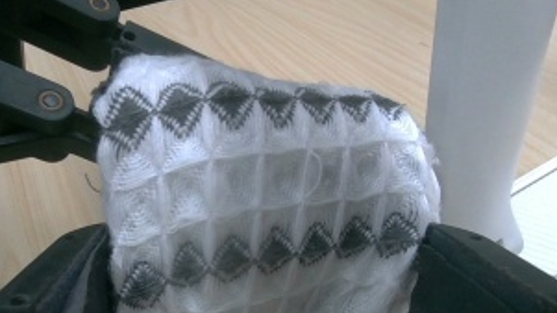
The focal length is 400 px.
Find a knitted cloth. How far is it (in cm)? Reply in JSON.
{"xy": [271, 186], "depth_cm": 8.5}
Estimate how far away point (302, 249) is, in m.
0.090
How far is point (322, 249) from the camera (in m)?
0.091
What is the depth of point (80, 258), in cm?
7.2
